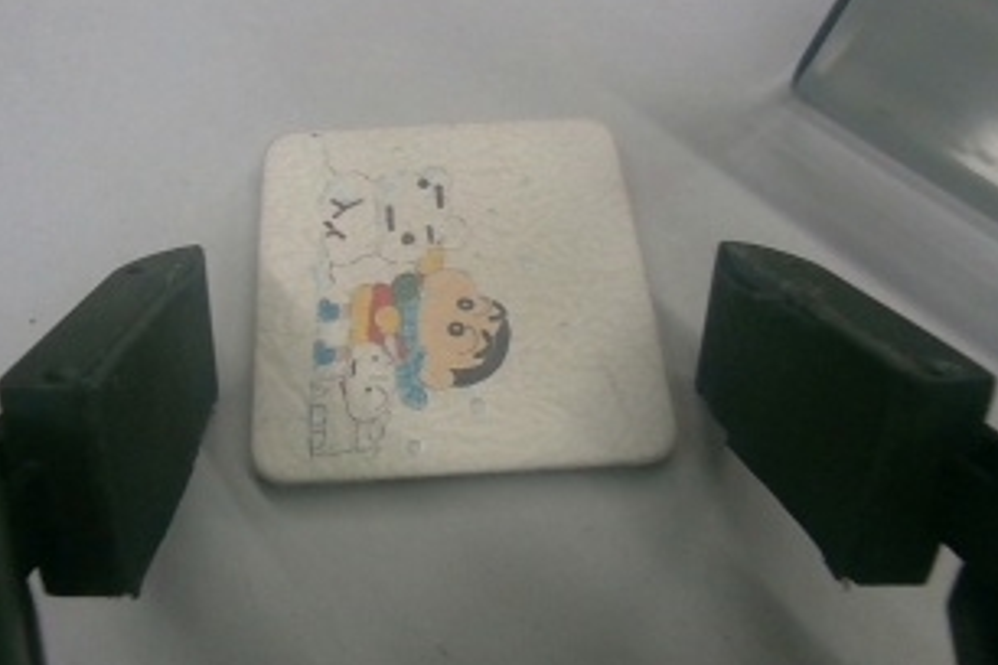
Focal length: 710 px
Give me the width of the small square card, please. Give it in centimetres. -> Roughly 5.6cm.
